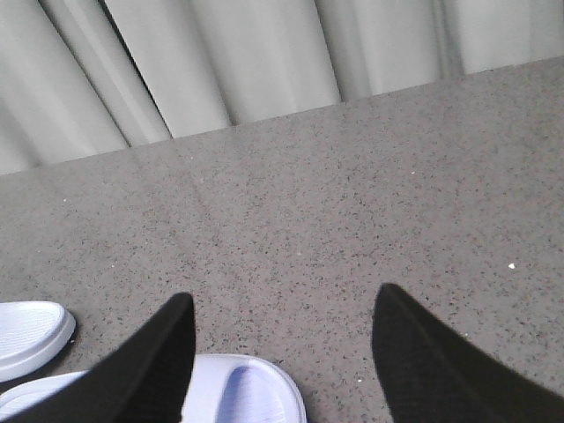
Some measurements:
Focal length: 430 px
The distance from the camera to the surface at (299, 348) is 316 mm.
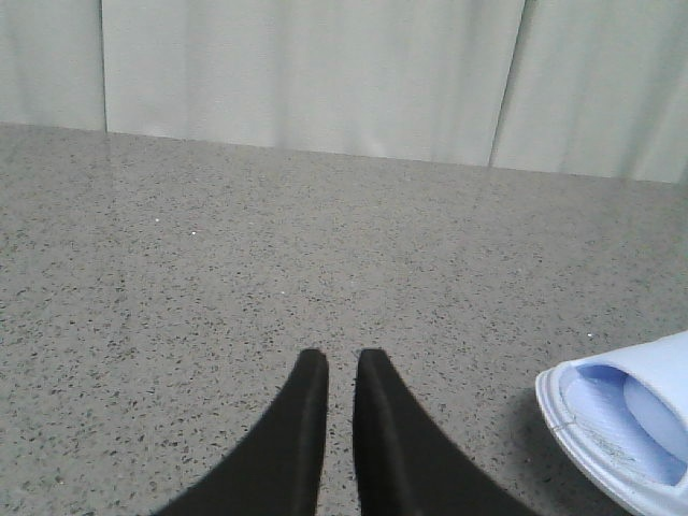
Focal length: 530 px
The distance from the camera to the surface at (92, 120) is 560 mm.
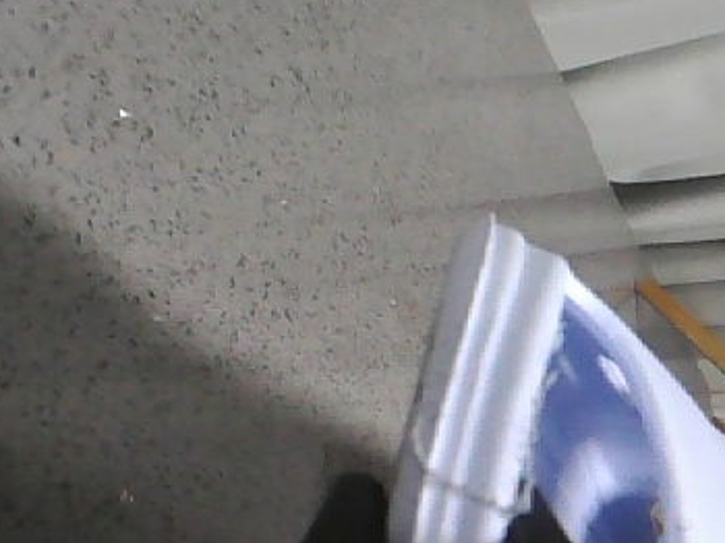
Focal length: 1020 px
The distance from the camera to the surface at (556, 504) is 159 mm.
